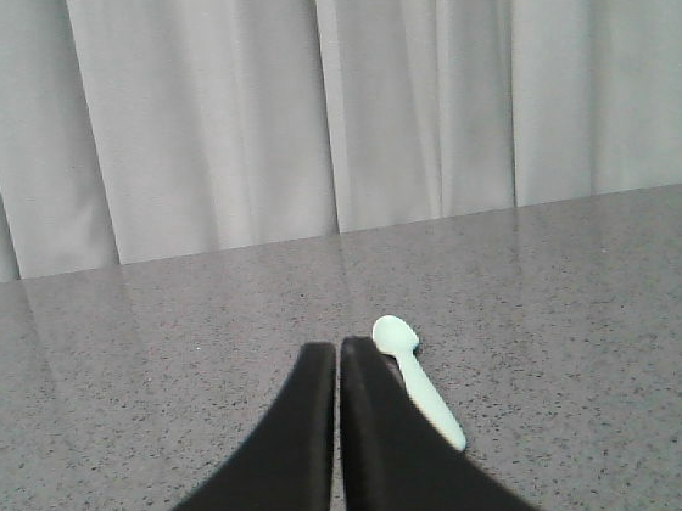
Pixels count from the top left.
(1) What distance is there between the surface at (609, 369) and the surface at (174, 205)?
Solution: 0.527 meters.
(2) Who's closer to the camera, the surface at (124, 74) or the surface at (436, 481)?
Solution: The surface at (436, 481).
(3) How much distance separates the camera from the surface at (46, 3)?
Solution: 0.651 meters.
(4) The surface at (305, 464) is how far from the camera?
Solution: 0.077 meters.
(5) Which of the surface at (174, 205) and the surface at (609, 369) is at the front, depth-wise?
Solution: The surface at (609, 369).
(6) Quick one: depth of the surface at (27, 408)?
Solution: 0.429 meters.
